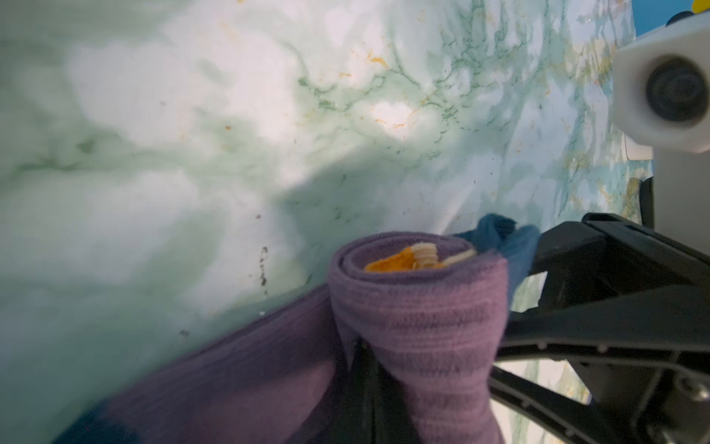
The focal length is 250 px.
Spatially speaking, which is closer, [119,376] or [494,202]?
[119,376]

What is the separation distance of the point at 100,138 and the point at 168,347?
5.4 cm

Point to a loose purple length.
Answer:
(230, 376)

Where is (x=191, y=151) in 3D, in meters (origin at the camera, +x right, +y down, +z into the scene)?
(-0.052, -0.015, 0.072)

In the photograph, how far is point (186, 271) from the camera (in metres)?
0.07

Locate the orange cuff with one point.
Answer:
[399,263]

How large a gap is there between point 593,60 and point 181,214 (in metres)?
0.37

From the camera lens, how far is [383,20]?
110 millimetres

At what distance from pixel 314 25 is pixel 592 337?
132mm

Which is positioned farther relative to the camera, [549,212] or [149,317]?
[549,212]

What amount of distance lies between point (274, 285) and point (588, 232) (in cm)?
13.3

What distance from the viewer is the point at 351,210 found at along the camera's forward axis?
0.10 metres

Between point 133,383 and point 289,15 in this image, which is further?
point 289,15

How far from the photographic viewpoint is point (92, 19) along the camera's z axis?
6.1 centimetres

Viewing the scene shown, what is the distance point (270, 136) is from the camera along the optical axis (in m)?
0.08

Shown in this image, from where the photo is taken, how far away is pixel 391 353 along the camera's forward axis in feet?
0.21

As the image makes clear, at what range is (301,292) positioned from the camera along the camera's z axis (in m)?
0.09

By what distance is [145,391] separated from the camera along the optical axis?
66mm

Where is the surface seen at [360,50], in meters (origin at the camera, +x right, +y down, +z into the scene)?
(-0.004, -0.060, 0.103)
